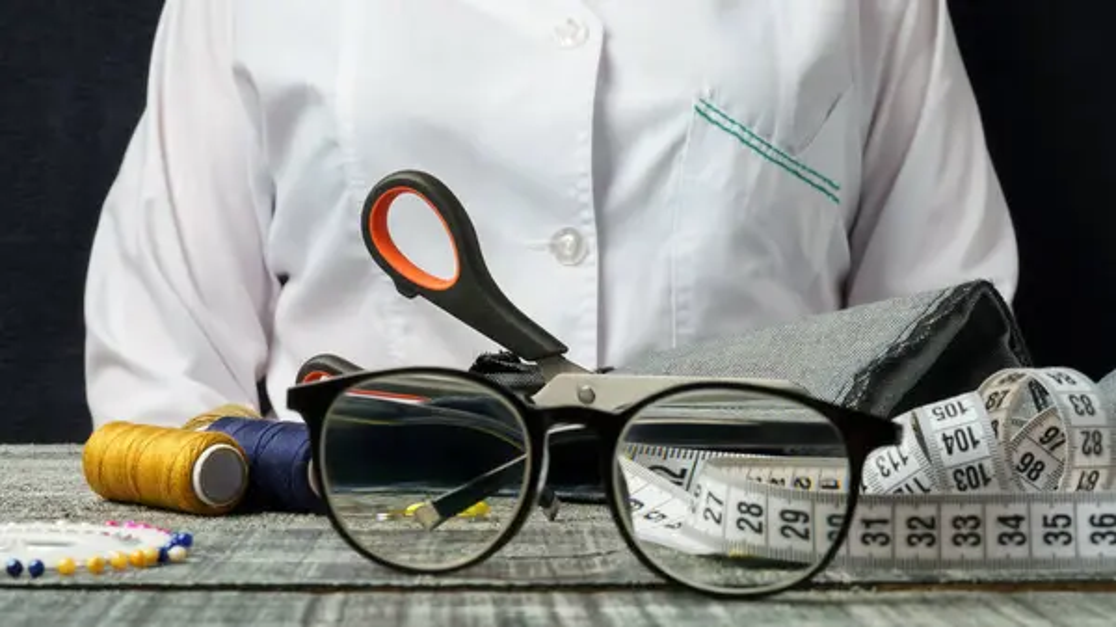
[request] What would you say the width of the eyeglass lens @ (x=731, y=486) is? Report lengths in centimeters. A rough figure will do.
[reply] 5
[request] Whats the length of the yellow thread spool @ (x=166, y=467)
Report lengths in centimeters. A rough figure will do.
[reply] 5
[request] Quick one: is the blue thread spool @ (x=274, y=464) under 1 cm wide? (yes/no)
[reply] No.
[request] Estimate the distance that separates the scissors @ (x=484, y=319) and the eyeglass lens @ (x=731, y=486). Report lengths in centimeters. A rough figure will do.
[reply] 12
